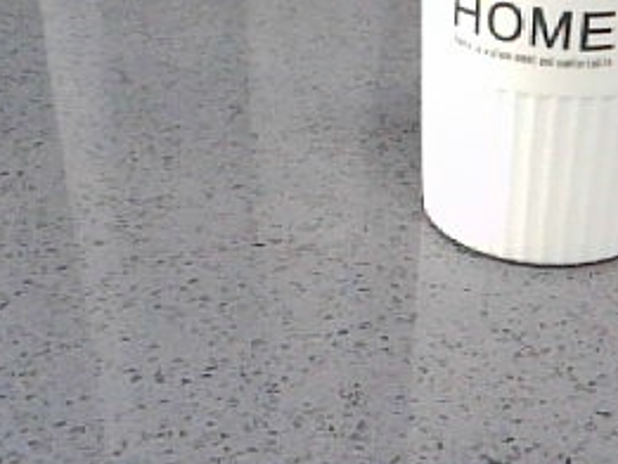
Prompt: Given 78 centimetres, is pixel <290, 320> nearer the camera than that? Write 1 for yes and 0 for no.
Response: 1

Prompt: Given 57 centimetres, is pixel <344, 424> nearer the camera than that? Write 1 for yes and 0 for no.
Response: 1

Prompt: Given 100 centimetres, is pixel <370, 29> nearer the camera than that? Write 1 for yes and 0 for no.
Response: 1

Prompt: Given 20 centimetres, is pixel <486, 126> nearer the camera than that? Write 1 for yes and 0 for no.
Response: 0

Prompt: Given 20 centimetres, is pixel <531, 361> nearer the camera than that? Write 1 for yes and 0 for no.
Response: 0

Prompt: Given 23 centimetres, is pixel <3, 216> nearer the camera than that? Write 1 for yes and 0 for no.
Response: 0

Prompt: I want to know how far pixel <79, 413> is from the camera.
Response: 28.7 centimetres

